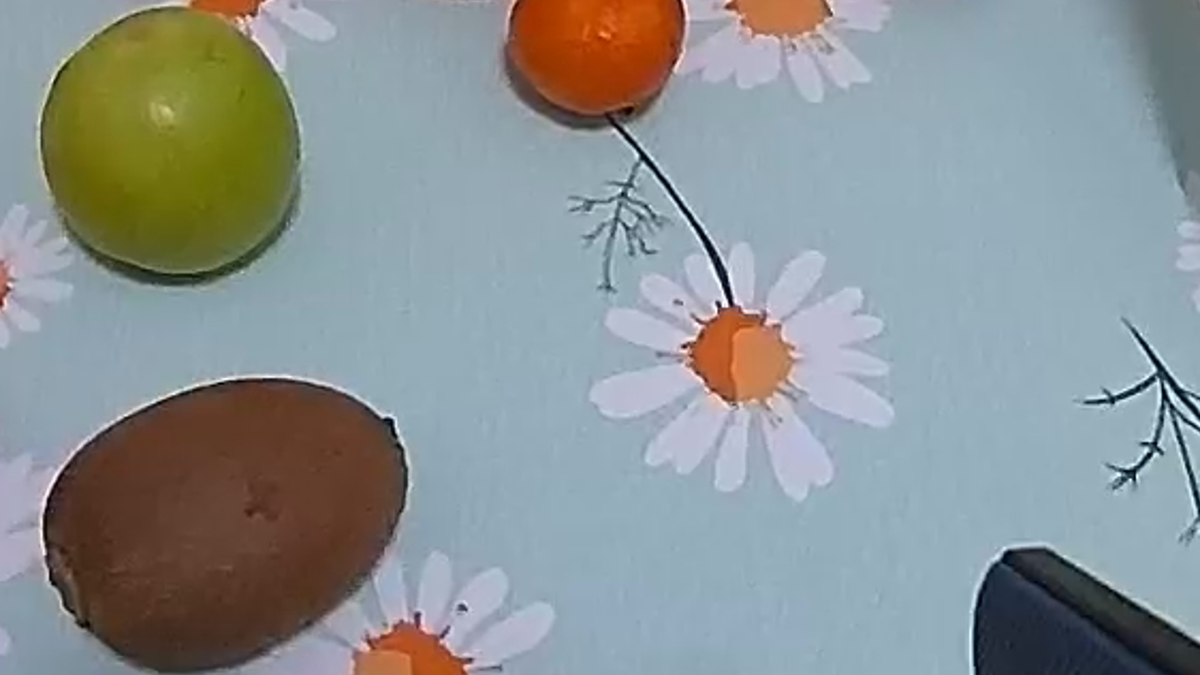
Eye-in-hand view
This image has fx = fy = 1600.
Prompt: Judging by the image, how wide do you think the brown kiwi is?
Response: 48 mm

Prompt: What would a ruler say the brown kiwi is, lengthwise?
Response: 67 mm

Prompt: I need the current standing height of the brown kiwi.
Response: 38 mm

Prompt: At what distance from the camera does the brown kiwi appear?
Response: 268 mm

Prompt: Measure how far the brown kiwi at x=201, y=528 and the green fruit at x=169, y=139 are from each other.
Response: 83 mm

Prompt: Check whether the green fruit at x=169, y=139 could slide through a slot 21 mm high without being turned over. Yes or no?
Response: No

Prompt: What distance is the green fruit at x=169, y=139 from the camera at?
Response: 314 mm

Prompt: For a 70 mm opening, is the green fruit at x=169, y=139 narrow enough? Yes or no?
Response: Yes

